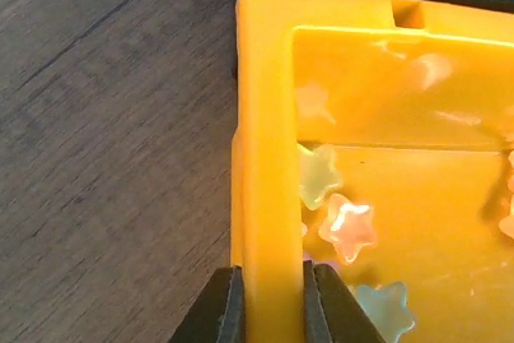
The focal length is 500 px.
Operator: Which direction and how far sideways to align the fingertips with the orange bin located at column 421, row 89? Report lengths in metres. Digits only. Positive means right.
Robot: +0.039
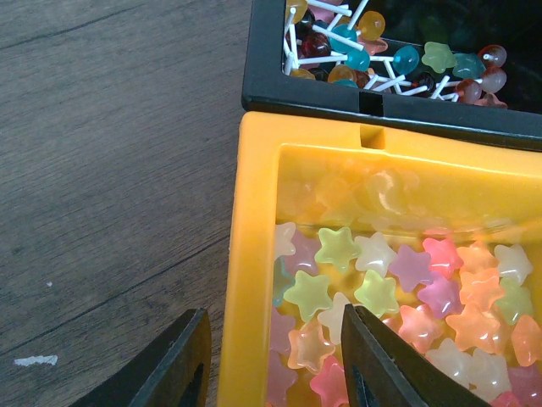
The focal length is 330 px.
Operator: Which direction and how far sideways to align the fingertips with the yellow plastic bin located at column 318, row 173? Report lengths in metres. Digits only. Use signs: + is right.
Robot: +0.012
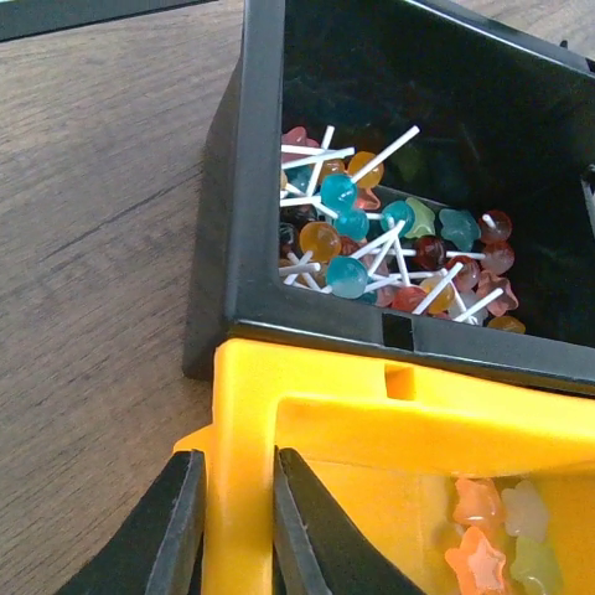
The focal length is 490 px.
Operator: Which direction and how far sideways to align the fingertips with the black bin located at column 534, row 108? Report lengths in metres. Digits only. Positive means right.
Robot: +0.106
